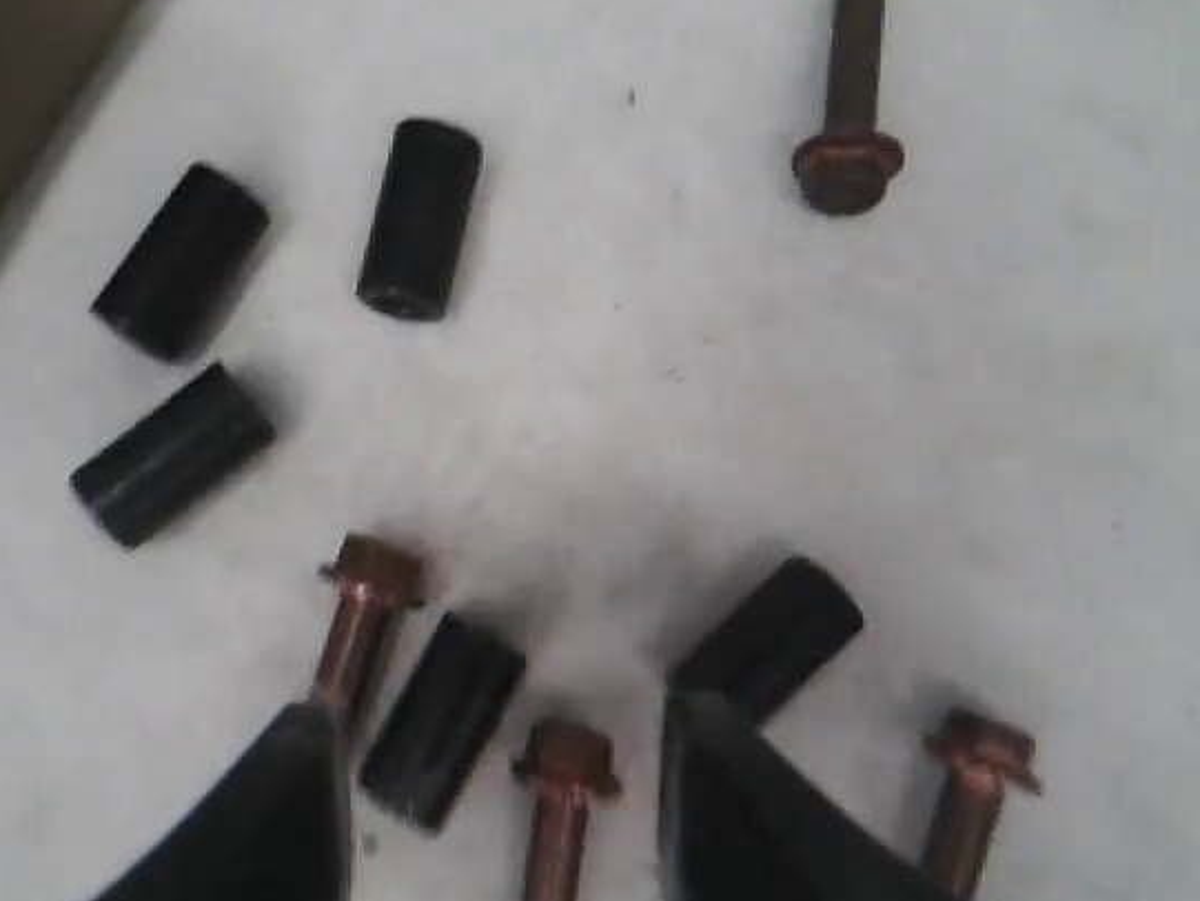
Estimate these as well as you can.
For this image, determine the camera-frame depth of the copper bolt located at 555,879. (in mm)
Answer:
190 millimeters.
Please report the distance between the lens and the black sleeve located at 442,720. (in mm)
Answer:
187 millimeters.
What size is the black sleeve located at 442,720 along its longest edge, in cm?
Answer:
3 centimeters.
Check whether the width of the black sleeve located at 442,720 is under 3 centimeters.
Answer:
Yes.
